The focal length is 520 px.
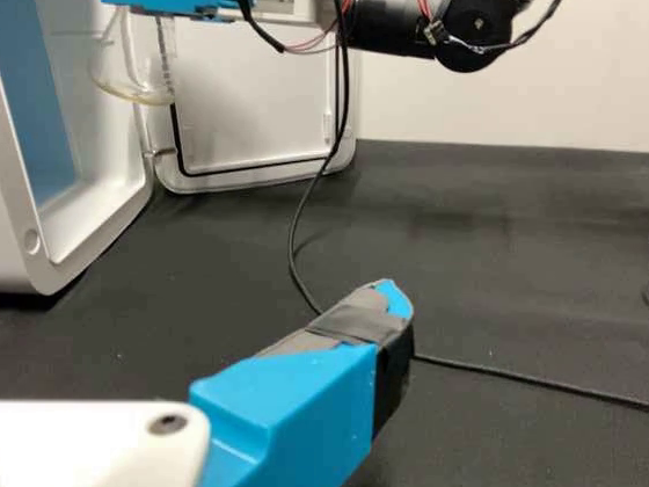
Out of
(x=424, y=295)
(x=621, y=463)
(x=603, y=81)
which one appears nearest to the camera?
(x=621, y=463)

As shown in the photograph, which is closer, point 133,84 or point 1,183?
point 1,183

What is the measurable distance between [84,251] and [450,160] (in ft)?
1.628

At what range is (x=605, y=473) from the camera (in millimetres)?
268

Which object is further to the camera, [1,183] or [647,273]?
[647,273]

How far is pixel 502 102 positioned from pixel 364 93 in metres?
0.200

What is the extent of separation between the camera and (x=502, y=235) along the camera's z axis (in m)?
0.518

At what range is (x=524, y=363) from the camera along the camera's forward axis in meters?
0.344

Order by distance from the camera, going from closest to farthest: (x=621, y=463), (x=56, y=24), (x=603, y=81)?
(x=621, y=463) < (x=56, y=24) < (x=603, y=81)

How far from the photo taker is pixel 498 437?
0.944 feet

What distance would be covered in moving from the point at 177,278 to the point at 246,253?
70mm

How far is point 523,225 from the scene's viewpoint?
54.0 centimetres

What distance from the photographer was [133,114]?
1.861 ft

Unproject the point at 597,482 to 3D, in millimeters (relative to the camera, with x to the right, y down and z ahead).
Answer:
(135, 118, 263)

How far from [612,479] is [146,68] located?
0.539 m

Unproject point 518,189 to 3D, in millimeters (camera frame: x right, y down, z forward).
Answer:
(233, -65, 632)

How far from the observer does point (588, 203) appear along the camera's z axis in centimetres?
59.0

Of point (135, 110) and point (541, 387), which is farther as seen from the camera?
point (135, 110)

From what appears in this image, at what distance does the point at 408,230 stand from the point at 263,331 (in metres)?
0.217

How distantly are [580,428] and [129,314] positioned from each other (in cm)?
31.2

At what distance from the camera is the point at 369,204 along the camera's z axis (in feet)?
1.952

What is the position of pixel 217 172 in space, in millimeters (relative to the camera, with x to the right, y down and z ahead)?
(-131, -87, 627)

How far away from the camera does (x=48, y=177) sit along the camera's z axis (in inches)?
21.24
